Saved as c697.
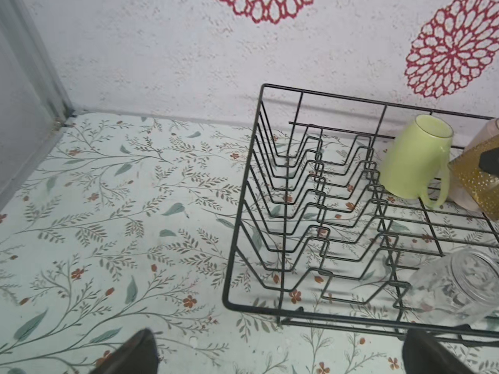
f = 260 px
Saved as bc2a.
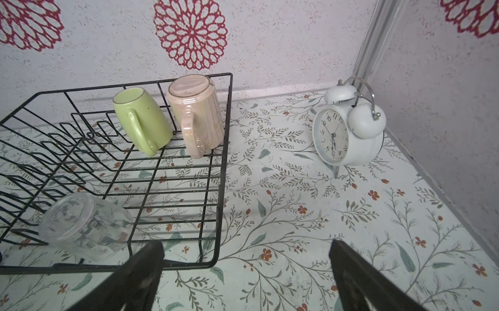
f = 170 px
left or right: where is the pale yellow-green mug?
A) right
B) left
B) left
